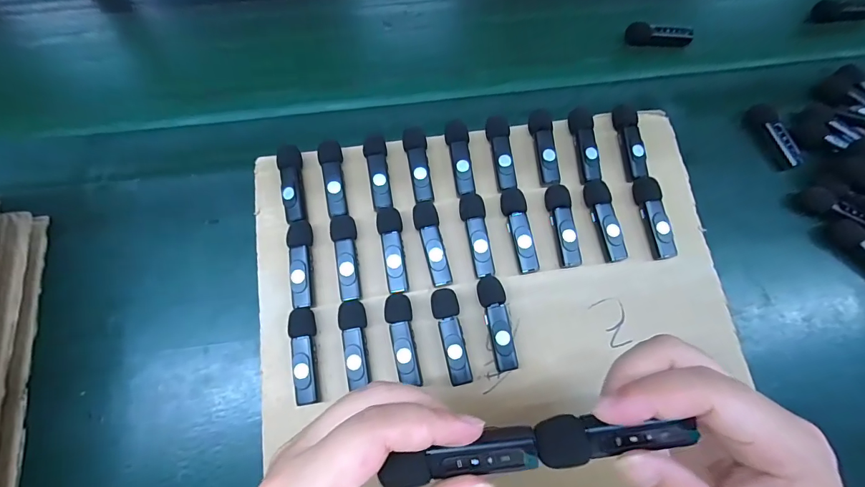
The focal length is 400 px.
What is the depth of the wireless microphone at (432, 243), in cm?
30.3
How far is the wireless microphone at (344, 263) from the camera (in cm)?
30.1
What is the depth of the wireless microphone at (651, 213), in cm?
31.4
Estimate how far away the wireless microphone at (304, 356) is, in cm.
28.1
